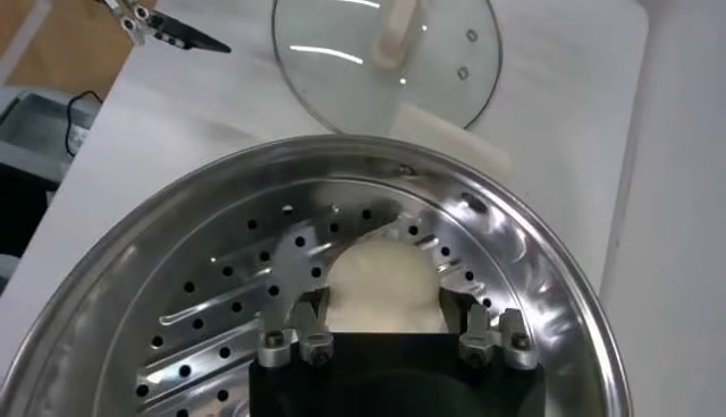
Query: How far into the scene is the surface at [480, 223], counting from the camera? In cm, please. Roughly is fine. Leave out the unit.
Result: 23
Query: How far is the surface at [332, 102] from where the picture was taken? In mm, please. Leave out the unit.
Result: 433
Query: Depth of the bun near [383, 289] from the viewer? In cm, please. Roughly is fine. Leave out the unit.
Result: 23
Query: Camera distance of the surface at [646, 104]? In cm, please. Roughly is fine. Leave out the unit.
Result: 52
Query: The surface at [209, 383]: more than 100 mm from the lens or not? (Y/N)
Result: Y.
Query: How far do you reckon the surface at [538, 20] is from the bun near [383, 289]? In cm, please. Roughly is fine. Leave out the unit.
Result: 48
